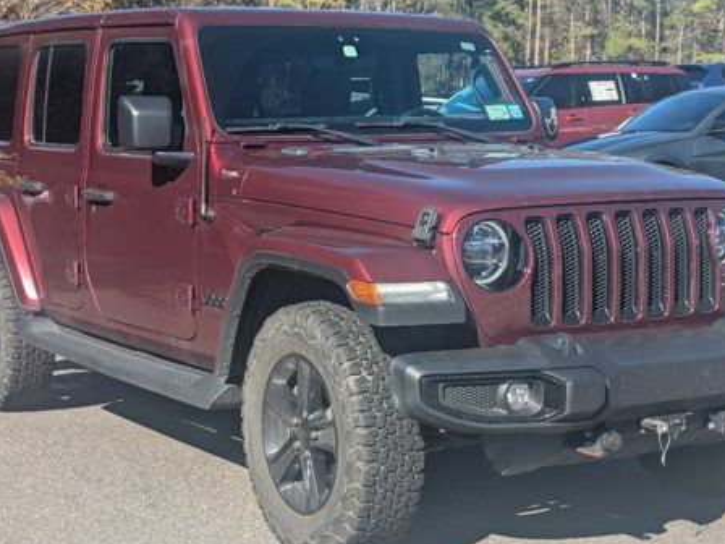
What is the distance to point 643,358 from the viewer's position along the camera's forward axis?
4325 mm

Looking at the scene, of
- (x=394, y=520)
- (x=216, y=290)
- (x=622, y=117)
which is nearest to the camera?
(x=394, y=520)

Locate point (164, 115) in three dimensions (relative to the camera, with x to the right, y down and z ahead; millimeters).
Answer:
(-777, -612, 5335)

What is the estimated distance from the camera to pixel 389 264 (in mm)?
4301

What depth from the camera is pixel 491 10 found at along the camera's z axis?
3859cm

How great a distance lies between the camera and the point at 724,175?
1442 cm

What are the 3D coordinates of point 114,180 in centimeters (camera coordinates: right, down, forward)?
(-109, -40, 598)

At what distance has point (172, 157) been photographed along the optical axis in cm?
554

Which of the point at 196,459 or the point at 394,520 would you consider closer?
the point at 394,520

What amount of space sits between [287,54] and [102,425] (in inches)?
86.0

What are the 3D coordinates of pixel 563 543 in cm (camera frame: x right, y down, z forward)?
(73, 99, 490)

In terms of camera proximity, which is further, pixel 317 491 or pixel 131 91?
pixel 131 91

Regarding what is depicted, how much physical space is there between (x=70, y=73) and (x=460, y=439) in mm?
3087

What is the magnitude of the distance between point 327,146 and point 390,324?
1447 millimetres

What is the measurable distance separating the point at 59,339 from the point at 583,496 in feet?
8.51

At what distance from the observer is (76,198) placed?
247 inches

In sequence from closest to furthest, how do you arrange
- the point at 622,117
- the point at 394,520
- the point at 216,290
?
the point at 394,520, the point at 216,290, the point at 622,117

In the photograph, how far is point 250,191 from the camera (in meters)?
5.14

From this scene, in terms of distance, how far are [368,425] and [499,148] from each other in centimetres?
170

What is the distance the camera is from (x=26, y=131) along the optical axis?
688 cm

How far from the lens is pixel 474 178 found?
4.70 m

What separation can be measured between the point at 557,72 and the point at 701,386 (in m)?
16.9
